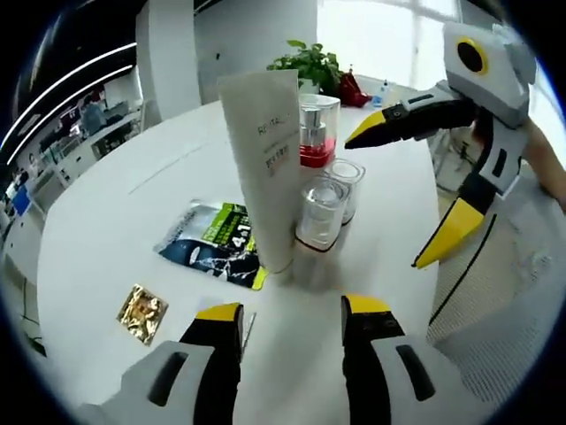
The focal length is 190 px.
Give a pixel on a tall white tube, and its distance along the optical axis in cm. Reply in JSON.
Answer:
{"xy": [265, 168], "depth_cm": 9.3}

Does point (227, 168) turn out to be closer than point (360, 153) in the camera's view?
Yes

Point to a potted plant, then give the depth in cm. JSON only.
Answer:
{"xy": [309, 62], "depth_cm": 64.2}

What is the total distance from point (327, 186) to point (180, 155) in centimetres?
45.1

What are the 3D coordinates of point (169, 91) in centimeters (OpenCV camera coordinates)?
(-162.7, -166.9, 180.8)

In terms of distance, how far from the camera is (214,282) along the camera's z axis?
19.2 centimetres

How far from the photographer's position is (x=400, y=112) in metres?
0.124

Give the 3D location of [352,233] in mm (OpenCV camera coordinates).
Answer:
(89, 28, 242)

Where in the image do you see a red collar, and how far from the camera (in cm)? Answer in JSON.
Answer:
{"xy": [317, 133], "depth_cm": 12.7}

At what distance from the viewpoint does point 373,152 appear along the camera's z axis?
420 millimetres

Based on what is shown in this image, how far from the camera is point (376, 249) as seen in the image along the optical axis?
8.76 inches

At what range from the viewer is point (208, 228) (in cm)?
24.4

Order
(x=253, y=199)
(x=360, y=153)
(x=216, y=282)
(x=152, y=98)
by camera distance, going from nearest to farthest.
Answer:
(x=253, y=199)
(x=216, y=282)
(x=360, y=153)
(x=152, y=98)

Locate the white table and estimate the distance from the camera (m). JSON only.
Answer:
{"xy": [133, 177], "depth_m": 0.363}

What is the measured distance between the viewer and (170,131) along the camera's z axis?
0.593 m

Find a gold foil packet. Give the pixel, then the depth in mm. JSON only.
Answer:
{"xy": [141, 312], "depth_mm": 150}

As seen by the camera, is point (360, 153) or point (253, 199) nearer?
point (253, 199)

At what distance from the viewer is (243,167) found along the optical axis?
0.286 ft

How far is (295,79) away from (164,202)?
0.310 meters

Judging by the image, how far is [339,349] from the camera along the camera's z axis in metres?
0.139

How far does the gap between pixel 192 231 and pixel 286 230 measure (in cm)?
17.1

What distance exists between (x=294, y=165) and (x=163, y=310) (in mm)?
208
